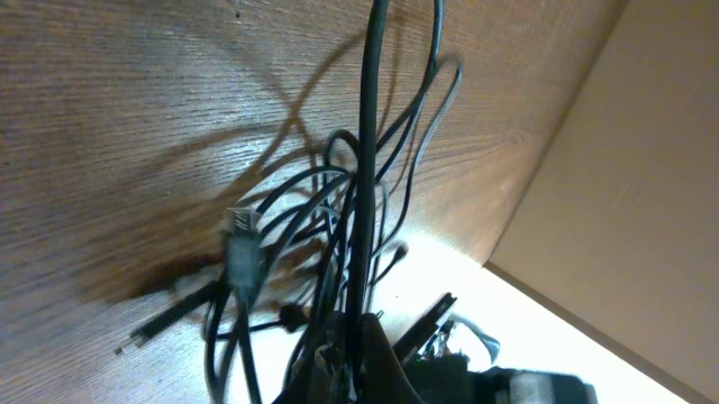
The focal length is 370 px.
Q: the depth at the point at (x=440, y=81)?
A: 23 cm
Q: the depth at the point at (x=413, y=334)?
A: 57 cm
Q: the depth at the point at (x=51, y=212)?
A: 9 cm
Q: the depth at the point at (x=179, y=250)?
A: 13 cm
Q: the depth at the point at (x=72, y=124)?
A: 9 cm
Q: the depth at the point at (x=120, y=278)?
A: 12 cm
